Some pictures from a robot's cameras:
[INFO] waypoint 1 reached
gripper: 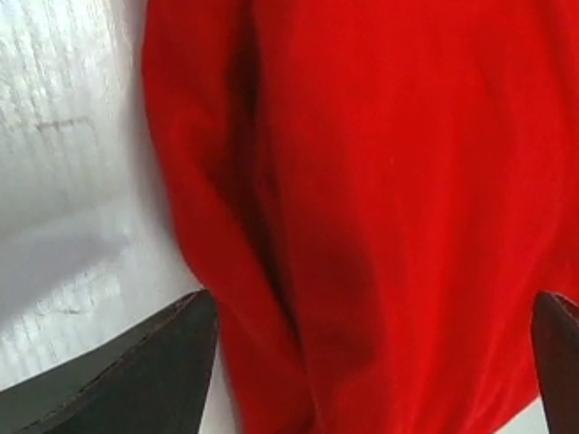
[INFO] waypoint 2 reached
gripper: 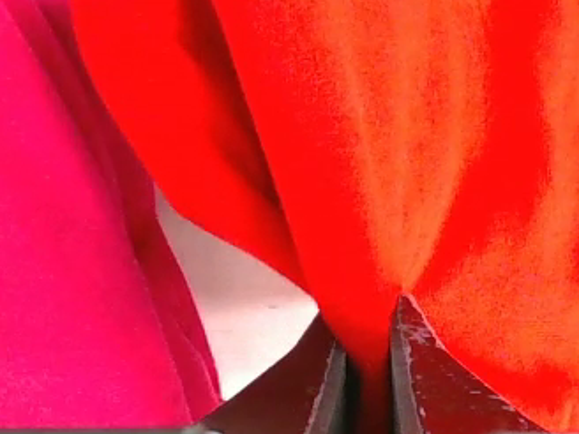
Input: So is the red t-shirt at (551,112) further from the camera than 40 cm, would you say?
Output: nope
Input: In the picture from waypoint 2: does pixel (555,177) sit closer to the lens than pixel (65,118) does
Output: nope
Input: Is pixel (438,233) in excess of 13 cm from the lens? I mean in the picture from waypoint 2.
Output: yep
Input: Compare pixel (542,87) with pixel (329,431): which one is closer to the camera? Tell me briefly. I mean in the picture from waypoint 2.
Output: Pixel (329,431).
